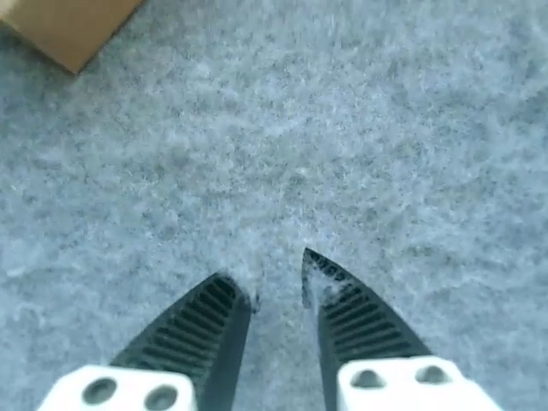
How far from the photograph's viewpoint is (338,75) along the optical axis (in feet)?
0.46

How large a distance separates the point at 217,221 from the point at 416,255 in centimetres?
7.0

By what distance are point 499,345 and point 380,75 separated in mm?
100

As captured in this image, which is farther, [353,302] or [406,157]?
[406,157]

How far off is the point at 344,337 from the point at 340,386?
0.066 ft

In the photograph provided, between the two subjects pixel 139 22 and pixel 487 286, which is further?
pixel 139 22

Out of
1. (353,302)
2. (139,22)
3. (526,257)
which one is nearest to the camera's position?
(353,302)

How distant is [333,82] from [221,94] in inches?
1.64

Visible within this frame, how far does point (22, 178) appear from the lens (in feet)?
0.48

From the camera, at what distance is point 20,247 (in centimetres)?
14.5

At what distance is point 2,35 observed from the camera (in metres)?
0.16

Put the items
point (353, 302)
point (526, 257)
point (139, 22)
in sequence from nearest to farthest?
point (353, 302) → point (526, 257) → point (139, 22)

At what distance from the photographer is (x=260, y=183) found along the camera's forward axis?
14.0 cm

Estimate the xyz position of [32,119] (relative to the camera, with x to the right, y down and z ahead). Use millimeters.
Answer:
(-93, -33, 150)

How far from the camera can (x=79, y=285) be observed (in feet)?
0.47

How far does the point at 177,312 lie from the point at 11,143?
10.5cm

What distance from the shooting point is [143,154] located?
0.14 metres

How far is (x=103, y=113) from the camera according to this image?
0.485 feet

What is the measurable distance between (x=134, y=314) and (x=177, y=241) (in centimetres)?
3.0

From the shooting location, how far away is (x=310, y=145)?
0.14m

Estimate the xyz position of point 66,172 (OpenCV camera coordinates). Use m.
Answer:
(-0.078, -0.012, 0.146)

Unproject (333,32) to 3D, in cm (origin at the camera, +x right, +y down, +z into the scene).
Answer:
(2.2, -6.4, 14.3)

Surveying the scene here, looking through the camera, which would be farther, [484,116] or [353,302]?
[484,116]
